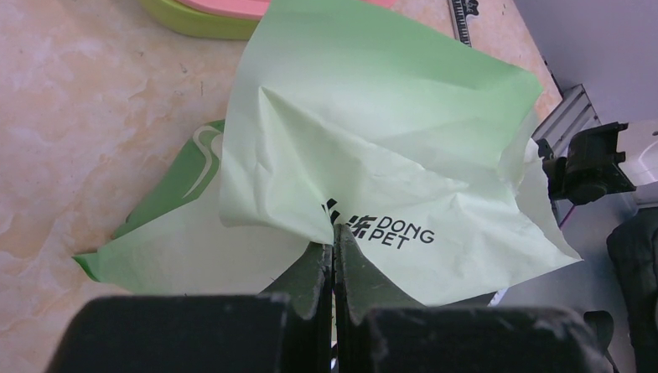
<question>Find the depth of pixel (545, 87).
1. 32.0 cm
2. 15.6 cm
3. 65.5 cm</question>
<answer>3</answer>
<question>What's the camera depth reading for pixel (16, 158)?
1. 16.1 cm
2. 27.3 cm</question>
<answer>2</answer>
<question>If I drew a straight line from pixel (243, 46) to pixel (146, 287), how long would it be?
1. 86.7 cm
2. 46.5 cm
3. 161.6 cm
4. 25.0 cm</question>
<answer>4</answer>
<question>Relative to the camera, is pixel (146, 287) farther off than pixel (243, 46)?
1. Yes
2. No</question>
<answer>2</answer>
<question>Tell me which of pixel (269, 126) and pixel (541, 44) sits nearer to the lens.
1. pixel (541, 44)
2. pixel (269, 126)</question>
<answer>2</answer>
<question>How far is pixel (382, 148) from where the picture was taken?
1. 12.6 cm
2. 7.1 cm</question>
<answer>1</answer>
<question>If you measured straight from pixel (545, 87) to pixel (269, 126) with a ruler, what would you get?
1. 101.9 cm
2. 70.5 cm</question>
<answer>2</answer>
